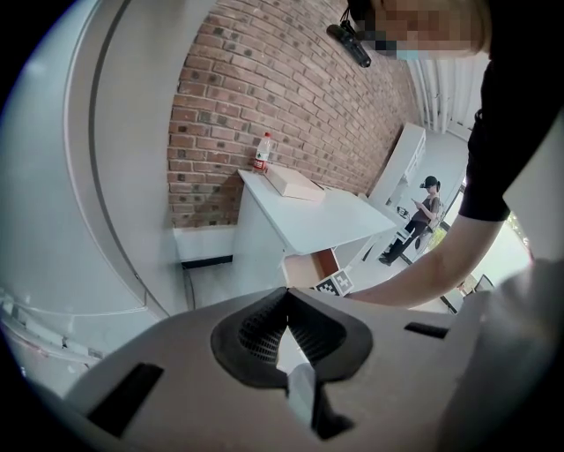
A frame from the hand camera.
Q1. What is the Euclidean distance between the white cabinet at (309, 220) and the bottle at (262, 151) (centimetres)? Roughly is fine. Write numbers in words.
A1. Forty-five centimetres

Q2. Please report the distance between the lens and the flat box at (294, 182). In centimetres, please. Roughly is fine. Write numbers in words.
A2. Fifty-nine centimetres

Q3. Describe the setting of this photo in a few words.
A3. An indoor room, possibly an office

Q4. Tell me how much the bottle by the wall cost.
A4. The photo doesn't show what the bottle cost, so I can't tell.

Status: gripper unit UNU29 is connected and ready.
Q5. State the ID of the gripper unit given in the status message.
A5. UNU29

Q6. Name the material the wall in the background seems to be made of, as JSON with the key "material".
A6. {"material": "brick"}

